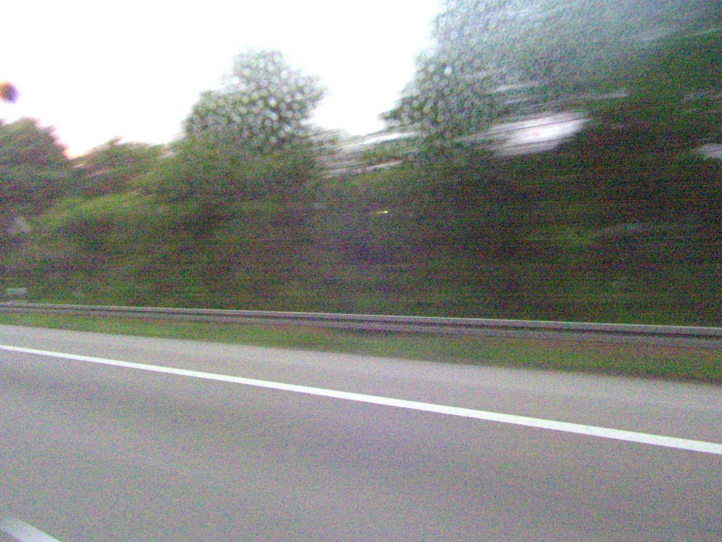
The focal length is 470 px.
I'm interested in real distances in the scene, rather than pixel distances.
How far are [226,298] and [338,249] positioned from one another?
6231mm

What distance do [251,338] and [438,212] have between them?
257 inches

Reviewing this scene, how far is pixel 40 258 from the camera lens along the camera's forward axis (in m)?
25.9

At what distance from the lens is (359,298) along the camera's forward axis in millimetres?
14381

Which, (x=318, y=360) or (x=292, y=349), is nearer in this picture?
(x=318, y=360)

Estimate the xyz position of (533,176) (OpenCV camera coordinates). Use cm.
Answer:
(515, -270, 1406)

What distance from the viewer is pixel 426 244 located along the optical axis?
14175mm

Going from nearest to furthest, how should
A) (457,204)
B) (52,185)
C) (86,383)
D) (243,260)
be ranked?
(86,383) < (457,204) < (243,260) < (52,185)

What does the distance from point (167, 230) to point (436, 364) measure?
1691 centimetres

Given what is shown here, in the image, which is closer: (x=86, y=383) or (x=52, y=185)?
(x=86, y=383)

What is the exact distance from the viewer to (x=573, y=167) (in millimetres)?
11853

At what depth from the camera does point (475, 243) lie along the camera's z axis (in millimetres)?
13789

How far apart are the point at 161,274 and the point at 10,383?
13.6m

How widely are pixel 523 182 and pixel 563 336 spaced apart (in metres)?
5.91

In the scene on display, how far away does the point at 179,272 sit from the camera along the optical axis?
19.0m

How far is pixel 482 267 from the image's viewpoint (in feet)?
43.7

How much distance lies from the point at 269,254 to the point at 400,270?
5.50 metres

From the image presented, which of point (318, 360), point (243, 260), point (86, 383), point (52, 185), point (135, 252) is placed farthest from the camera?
point (52, 185)

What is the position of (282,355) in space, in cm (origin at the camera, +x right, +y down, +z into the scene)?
(-161, 168, 965)

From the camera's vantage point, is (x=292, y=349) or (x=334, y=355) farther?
(x=292, y=349)

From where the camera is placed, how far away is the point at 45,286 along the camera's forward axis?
2556 centimetres

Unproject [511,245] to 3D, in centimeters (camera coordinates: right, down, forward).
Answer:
(400, -65, 1252)

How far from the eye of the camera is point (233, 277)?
59.5ft
